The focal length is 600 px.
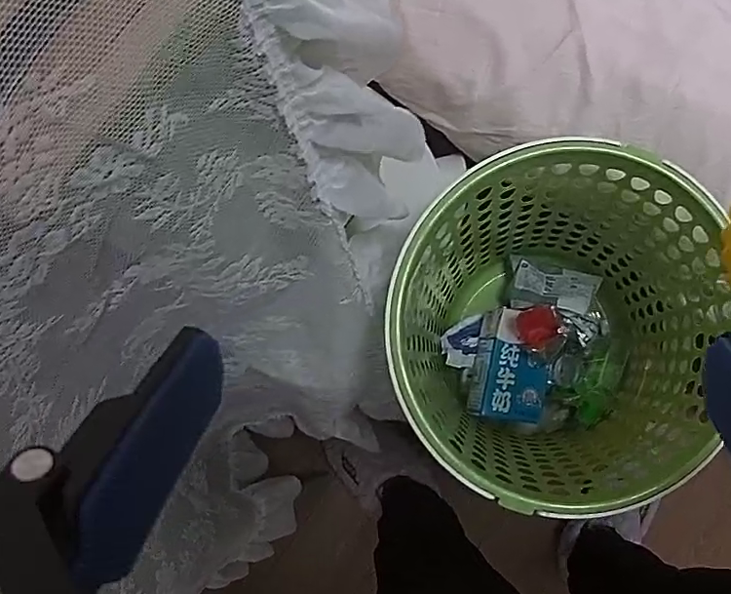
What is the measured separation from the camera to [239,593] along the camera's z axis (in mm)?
913

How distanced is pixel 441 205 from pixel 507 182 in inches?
2.66

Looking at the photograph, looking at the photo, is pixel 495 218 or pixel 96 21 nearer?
pixel 96 21

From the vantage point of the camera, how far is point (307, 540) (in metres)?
0.906

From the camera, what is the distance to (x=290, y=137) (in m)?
0.291

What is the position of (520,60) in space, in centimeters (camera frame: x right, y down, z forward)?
(12.4, -19.0, 44.7)

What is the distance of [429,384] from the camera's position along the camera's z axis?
473 mm

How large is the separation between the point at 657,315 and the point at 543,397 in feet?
0.444

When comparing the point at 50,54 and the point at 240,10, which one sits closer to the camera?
the point at 50,54

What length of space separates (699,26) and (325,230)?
361 mm

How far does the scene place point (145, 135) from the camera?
229 millimetres

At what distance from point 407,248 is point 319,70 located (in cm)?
15.6

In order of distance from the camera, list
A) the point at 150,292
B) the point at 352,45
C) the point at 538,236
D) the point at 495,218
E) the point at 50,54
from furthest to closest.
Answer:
the point at 538,236, the point at 495,218, the point at 150,292, the point at 352,45, the point at 50,54

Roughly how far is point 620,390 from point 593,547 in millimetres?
312

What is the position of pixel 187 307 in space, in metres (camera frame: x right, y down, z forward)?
(-0.117, 0.010, 0.385)

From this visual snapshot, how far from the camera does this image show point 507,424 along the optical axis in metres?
0.595

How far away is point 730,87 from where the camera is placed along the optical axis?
0.404m

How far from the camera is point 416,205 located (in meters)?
0.448

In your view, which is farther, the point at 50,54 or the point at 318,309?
the point at 318,309

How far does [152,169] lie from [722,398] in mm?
231

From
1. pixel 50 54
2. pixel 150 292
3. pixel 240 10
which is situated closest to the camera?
pixel 50 54

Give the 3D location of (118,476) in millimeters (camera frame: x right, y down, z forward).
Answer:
(-37, 27, 81)

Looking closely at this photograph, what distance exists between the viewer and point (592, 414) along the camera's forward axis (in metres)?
0.550
